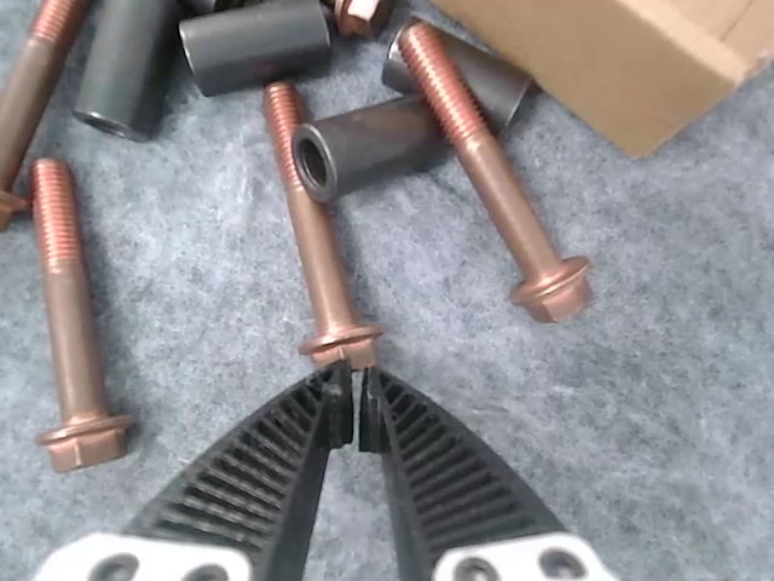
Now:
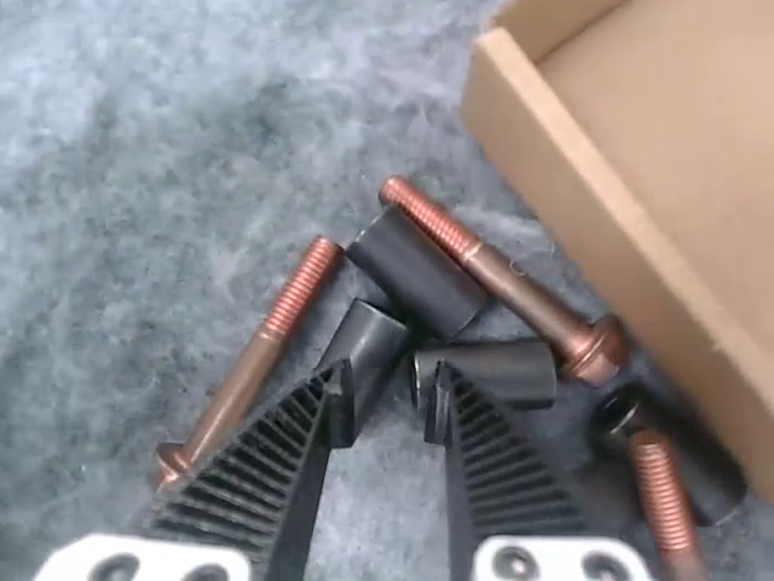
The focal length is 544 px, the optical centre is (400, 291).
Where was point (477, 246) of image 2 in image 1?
out of view
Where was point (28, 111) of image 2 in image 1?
out of view
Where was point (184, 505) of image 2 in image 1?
on the gripper
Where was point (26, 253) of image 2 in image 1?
out of view
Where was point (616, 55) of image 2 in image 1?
out of view
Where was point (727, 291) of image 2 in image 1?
out of view
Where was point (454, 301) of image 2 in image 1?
out of view
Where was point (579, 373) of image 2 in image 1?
[352, 15]
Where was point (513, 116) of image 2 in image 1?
out of view
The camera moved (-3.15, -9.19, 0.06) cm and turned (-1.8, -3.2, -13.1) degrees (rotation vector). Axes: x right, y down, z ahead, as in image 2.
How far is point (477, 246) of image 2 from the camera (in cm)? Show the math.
Same point in image 1: out of view, so can't triangulate
Estimated depth ≈ 13.9 cm
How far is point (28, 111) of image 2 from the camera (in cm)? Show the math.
Same point in image 1: out of view, so can't triangulate
Estimated depth ≈ 15.0 cm
